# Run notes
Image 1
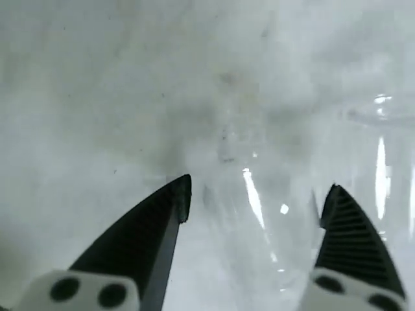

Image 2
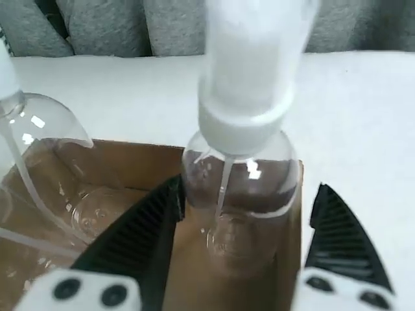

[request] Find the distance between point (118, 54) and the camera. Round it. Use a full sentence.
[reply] From the viewpoint of this photo, point (118, 54) is 33 centimetres away.
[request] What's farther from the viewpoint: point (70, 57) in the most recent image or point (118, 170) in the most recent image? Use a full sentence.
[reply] Of point (70, 57) in the most recent image and point (118, 170) in the most recent image, the one farther from the camera is point (70, 57) in the most recent image.
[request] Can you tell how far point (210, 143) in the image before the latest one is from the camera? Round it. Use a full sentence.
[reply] The distance between the lens and point (210, 143) in the image before the latest one is 13 centimetres.
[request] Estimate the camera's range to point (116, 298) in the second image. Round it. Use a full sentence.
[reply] The range from the camera to point (116, 298) in the second image is 7 centimetres.
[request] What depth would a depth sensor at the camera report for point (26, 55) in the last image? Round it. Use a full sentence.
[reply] The estimated depth of point (26, 55) in the last image from the camera is 35 centimetres.
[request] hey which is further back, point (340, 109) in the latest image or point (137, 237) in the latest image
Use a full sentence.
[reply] For point (340, 109) in the latest image versus point (137, 237) in the latest image, the deeper object is point (340, 109) in the latest image.
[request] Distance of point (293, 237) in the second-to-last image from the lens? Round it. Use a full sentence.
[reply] The distance from the camera to point (293, 237) in the second-to-last image comes out to 15 centimetres.
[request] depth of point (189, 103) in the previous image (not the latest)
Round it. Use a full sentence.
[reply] From the lens, point (189, 103) in the previous image (not the latest) is about 13 centimetres away.
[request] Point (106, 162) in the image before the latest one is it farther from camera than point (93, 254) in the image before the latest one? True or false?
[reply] true
